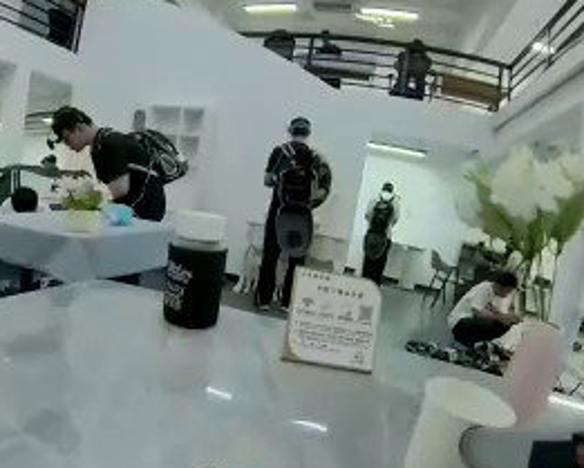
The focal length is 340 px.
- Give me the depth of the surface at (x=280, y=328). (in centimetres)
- 50.9 centimetres or so.
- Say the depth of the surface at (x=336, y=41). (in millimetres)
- Estimated at 5186 millimetres.
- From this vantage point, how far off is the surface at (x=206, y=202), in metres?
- Approximately 3.565 metres.
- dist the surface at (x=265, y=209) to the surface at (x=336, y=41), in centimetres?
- Roughly 334.2 centimetres in a straight line.
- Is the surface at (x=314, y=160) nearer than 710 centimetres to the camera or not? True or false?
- True
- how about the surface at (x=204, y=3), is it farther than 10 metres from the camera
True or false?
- False
